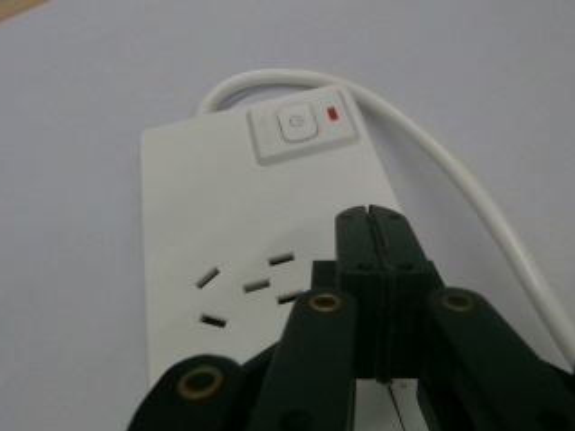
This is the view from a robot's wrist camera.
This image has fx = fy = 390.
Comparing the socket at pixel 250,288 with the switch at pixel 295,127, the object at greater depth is the switch.
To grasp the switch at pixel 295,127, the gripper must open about 12 millimeters.
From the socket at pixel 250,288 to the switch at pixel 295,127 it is 63 millimeters.
